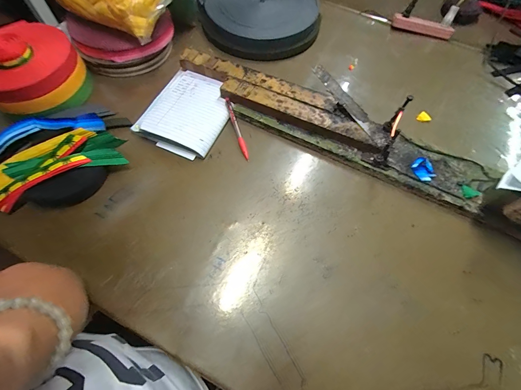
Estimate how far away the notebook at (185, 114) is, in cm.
49.7
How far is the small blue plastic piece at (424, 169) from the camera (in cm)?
45.2
